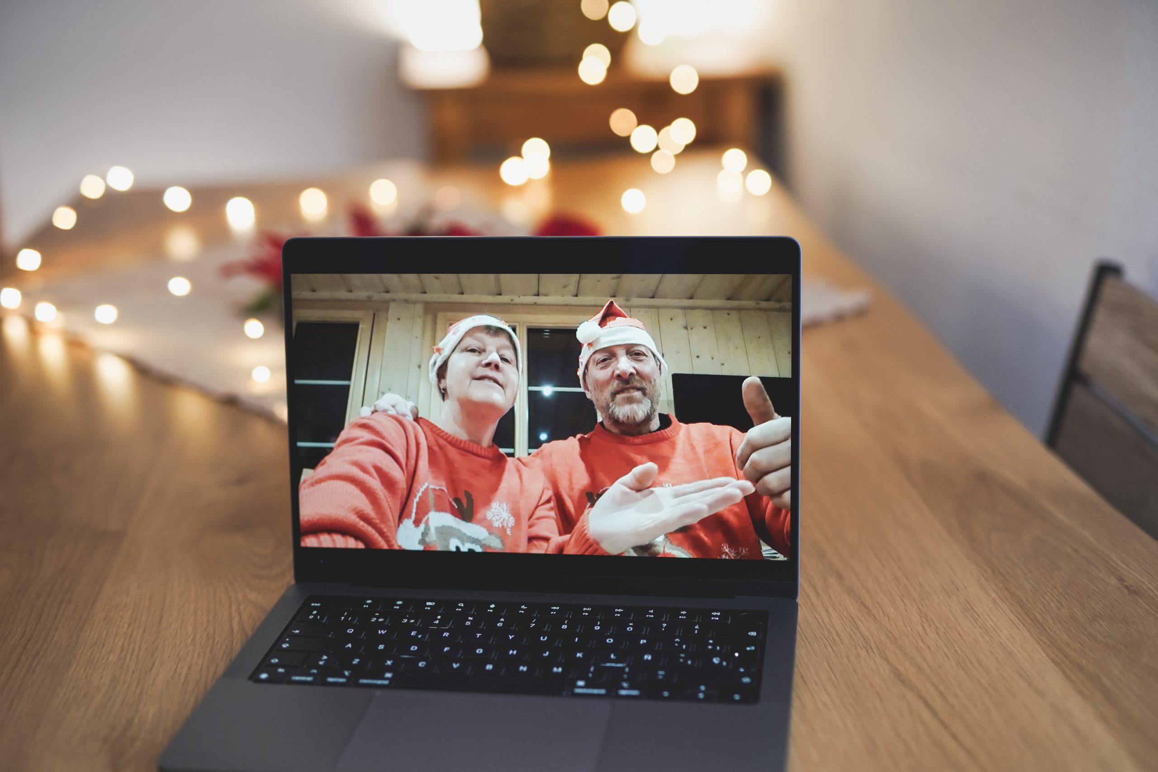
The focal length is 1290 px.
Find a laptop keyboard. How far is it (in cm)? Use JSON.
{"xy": [522, 648], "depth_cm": 72.8}
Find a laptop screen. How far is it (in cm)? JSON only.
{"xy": [544, 412], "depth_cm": 77.7}
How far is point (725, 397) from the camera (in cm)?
76.4
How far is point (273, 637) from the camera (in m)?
0.749
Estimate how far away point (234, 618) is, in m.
0.782
